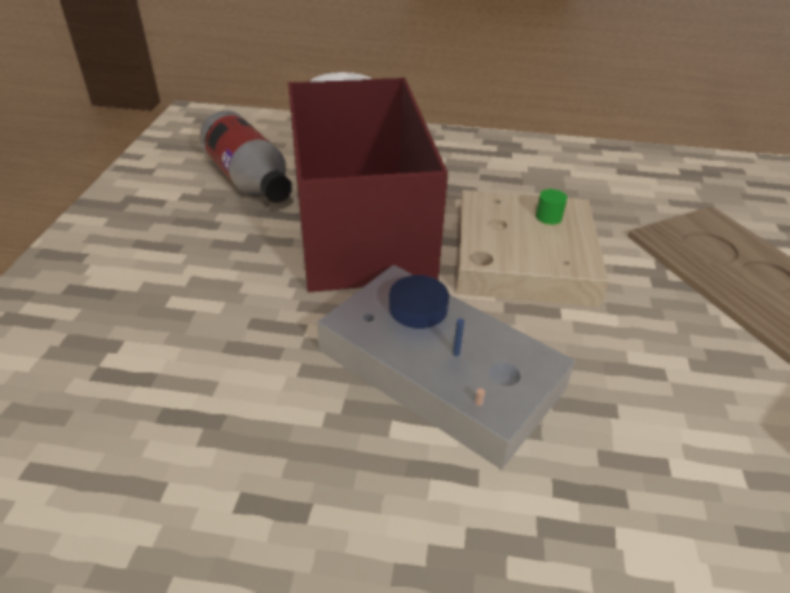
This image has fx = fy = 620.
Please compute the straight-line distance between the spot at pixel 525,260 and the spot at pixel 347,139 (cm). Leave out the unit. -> 24.5
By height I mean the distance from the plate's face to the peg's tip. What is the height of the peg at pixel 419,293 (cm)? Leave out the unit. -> 1.5
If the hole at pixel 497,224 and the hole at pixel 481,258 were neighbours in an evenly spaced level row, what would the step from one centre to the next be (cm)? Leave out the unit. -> 5.6
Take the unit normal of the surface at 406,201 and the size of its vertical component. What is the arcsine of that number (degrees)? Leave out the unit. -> 0
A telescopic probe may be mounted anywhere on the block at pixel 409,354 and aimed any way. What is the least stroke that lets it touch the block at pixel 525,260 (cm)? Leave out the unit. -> 3.5
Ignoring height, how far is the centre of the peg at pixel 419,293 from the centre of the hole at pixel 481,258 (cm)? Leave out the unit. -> 9.0
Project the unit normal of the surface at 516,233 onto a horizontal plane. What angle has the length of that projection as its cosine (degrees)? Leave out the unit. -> 90
